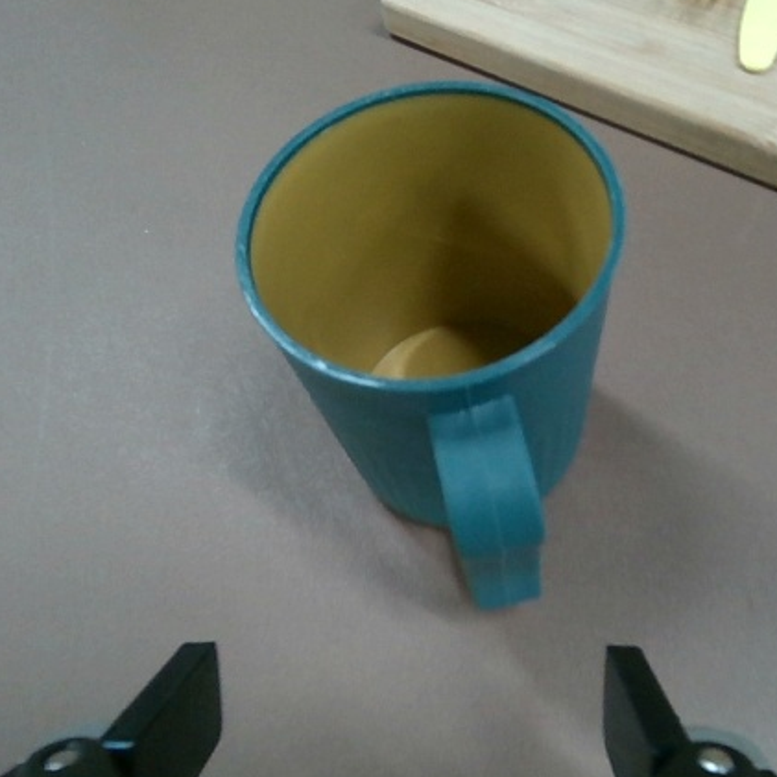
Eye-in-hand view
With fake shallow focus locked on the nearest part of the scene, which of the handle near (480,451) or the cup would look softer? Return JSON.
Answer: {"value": "the cup"}
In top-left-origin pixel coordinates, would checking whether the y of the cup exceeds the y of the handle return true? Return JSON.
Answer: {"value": "no"}
